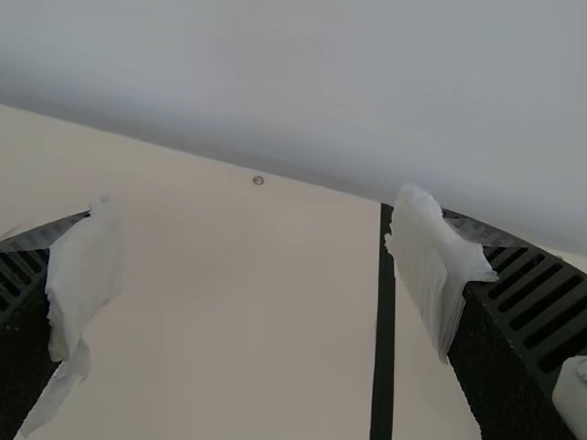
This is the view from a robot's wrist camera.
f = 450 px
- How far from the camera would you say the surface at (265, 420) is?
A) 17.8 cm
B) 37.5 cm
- B)
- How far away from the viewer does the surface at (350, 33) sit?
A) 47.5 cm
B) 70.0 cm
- A)
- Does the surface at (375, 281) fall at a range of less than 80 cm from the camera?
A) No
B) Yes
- B)
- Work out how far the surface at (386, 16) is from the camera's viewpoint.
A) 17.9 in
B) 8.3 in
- A)
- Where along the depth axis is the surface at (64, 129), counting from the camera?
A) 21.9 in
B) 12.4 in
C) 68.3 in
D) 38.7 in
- A)
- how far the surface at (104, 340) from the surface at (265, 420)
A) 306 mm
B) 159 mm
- B)
